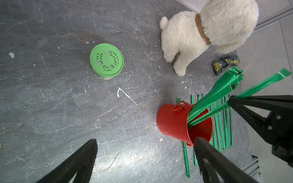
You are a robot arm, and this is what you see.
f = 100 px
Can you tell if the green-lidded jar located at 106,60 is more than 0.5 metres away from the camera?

no

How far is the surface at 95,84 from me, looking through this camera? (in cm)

Somewhere near 24.4 centimetres.

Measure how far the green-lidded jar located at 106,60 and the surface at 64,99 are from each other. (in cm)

11.6 centimetres

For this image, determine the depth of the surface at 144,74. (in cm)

Roughly 31.1 centimetres from the viewpoint.

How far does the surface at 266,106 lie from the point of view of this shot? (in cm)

Roughly 16.0 centimetres from the viewpoint.

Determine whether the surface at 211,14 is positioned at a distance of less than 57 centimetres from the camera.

yes

